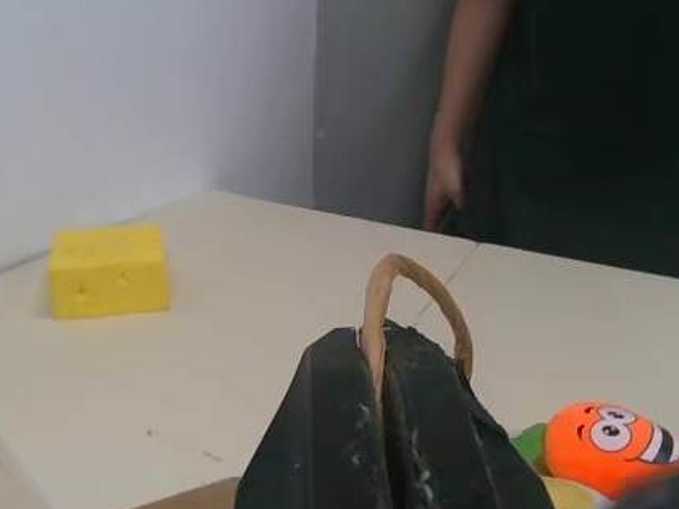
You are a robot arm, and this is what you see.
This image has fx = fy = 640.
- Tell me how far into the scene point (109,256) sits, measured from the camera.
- 55.3 centimeters
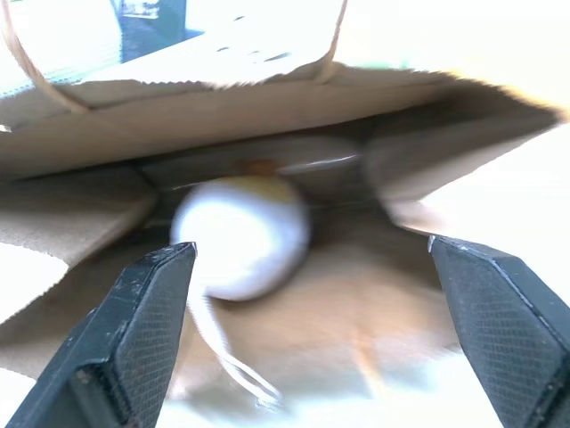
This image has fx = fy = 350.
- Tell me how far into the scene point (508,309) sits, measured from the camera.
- 6.8 centimeters
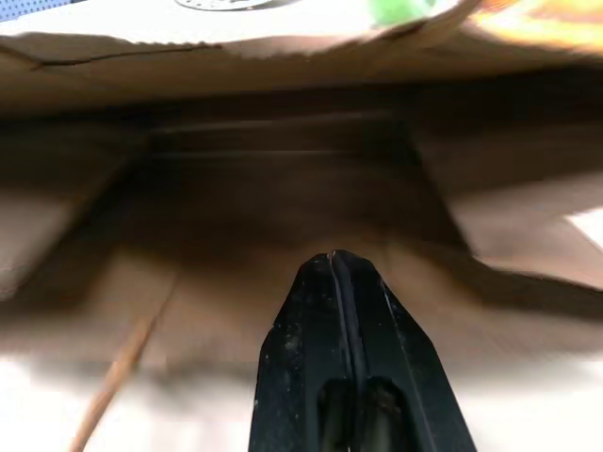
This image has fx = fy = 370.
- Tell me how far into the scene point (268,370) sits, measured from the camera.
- 6.1 centimeters
